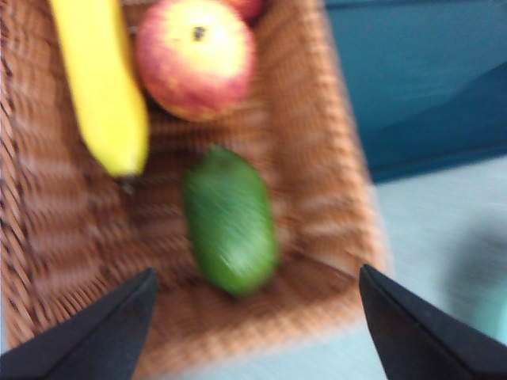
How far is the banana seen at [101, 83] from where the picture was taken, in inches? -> 8.1
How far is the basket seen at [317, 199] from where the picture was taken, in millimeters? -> 239
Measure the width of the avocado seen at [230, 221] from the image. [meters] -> 0.050
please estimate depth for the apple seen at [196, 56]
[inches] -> 7.8
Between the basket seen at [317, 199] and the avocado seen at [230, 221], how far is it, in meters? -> 0.068
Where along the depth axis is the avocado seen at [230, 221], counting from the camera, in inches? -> 7.8
